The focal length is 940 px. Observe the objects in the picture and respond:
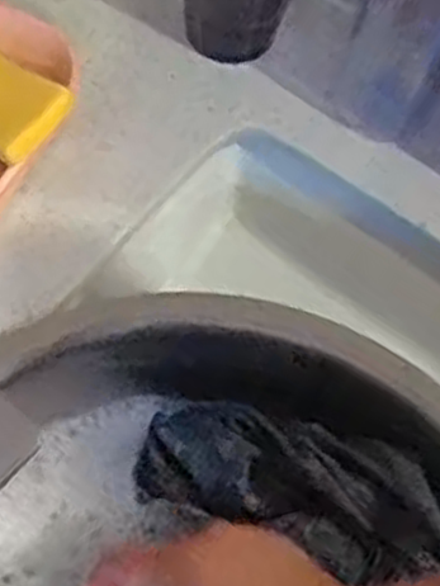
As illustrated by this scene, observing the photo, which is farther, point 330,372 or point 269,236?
point 269,236

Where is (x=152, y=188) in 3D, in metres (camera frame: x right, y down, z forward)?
(-0.039, -0.061, 0.547)

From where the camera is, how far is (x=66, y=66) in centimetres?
53.0

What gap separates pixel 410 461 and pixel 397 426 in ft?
0.070

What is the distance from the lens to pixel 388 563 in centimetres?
47.6

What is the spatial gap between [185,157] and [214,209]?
2.65 inches

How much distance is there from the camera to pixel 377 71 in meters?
0.592

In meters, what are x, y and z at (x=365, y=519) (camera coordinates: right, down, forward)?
(0.073, 0.115, 0.485)

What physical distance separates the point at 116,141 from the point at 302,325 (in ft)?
0.511

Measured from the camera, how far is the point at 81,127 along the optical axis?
21.82 inches

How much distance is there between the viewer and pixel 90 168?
0.544m

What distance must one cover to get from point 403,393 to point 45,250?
208mm

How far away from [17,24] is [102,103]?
0.069 metres

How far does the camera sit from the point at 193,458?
1.648ft

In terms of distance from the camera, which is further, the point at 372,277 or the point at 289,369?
the point at 372,277

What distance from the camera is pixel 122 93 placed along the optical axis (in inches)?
22.41

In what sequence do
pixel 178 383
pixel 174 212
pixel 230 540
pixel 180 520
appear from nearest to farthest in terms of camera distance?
pixel 230 540, pixel 180 520, pixel 178 383, pixel 174 212

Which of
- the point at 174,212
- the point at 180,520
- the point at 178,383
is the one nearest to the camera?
the point at 180,520

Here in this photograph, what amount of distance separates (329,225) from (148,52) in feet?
0.507

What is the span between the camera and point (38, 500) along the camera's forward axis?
0.531m

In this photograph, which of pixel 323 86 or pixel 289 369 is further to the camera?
pixel 323 86

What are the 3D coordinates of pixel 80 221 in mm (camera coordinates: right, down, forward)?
(-79, -40, 527)

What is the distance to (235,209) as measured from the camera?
619 mm
